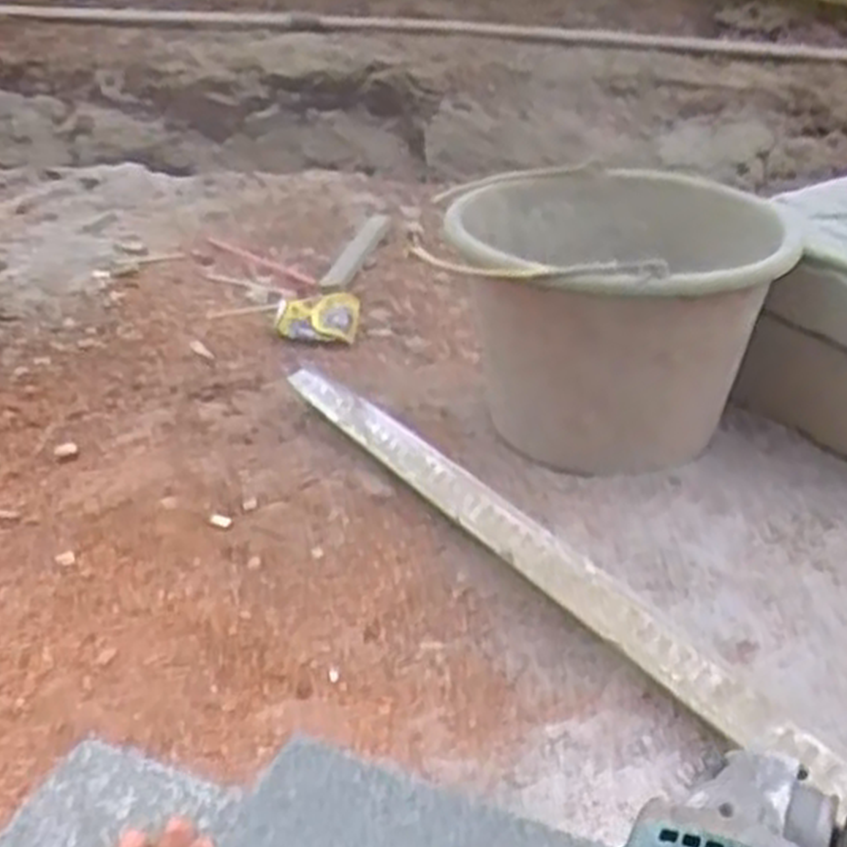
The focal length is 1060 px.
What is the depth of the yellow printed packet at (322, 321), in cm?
120.4
